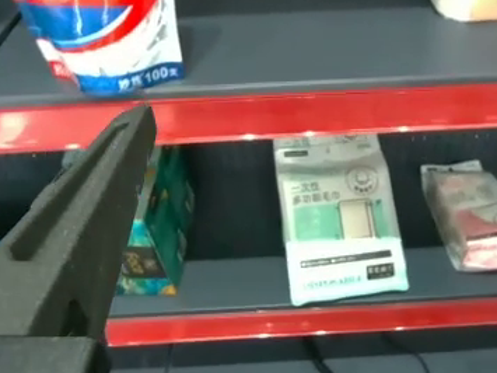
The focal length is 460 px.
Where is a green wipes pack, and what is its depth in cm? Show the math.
Position in the image: (346, 261)
Edge pixels: (283, 223), (394, 207)
Size in pixels = sqrt((394 - 283)**2 + (223 - 207)**2) = 112 px
Real size ~ 16.8 cm
Depth = focal length * real size / size in pixels = 460 * 16.8 / 112 = 69.0 cm
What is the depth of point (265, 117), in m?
0.382
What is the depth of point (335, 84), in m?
0.376
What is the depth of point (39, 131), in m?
0.390
